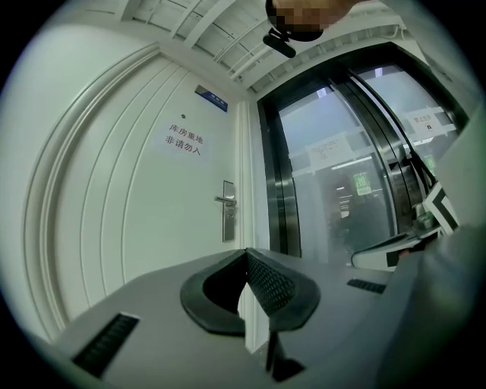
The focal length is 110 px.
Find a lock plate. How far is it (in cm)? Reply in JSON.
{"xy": [227, 211], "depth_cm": 60.8}
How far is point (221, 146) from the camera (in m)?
0.682
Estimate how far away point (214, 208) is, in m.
0.564
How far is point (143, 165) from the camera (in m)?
0.364
